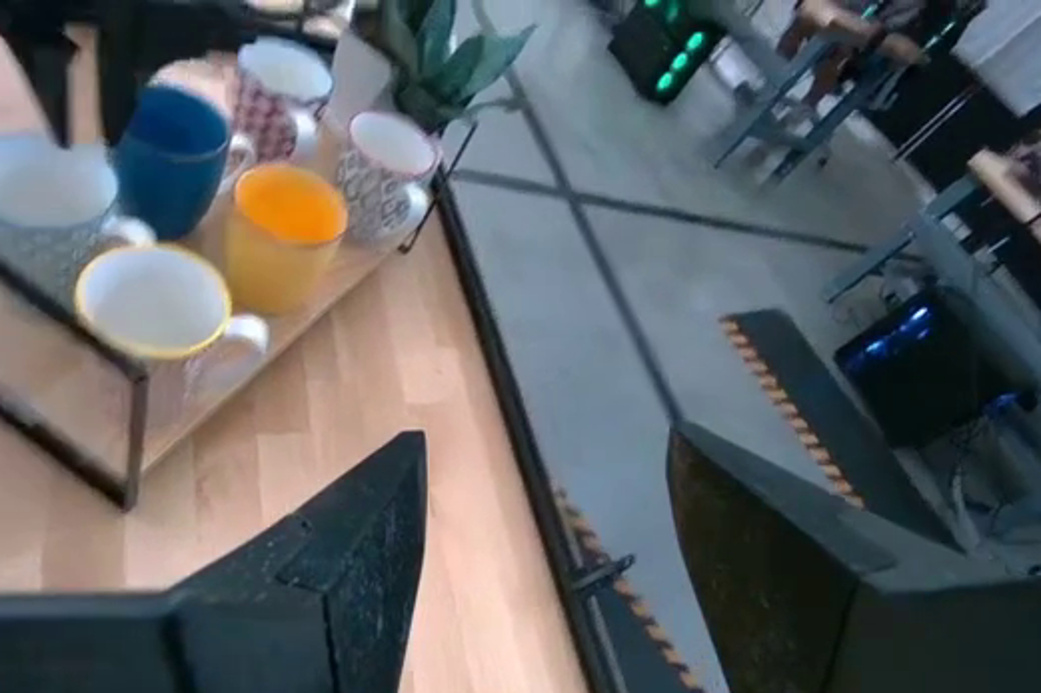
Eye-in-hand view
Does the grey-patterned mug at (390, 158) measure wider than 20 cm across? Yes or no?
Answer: no
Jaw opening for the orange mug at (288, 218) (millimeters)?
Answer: I'd put it at 78 mm.
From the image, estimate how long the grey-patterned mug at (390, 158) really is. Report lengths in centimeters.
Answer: Probably 11.6 cm.
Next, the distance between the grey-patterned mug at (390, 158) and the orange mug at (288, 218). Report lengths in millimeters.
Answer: About 113 mm, straight-line.
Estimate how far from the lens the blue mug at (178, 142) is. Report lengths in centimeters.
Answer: 50.8 cm, roughly.
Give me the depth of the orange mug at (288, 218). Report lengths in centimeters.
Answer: 49.9 cm from the camera.
